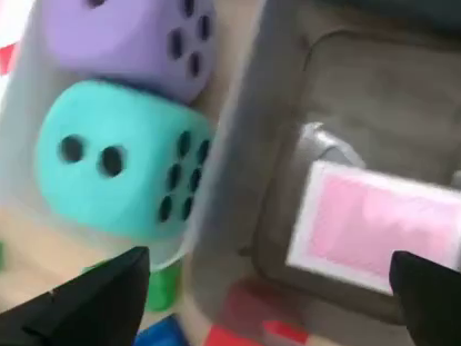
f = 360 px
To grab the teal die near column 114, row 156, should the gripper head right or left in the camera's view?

left

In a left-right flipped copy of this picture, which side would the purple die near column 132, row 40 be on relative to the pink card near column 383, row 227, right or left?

right

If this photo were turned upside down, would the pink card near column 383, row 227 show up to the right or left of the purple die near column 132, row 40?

left

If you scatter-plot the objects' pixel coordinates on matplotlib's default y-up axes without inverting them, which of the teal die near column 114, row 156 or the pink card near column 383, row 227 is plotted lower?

the teal die

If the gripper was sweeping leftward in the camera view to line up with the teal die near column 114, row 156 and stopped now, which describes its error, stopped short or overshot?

stopped short

